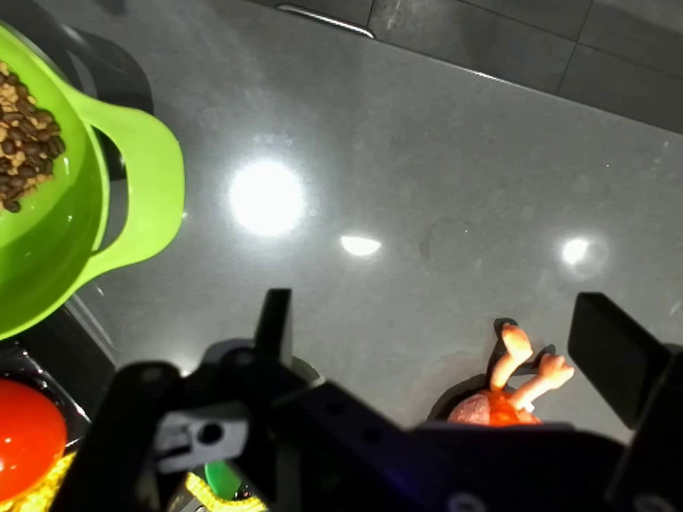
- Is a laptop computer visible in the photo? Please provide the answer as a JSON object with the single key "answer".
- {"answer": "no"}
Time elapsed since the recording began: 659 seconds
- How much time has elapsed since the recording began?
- 659 seconds
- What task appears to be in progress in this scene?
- Robotic handling of tabletop objects
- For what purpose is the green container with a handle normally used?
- It is normally used for holding, draining or serving food.
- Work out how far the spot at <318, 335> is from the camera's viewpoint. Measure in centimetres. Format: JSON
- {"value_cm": 45.0}
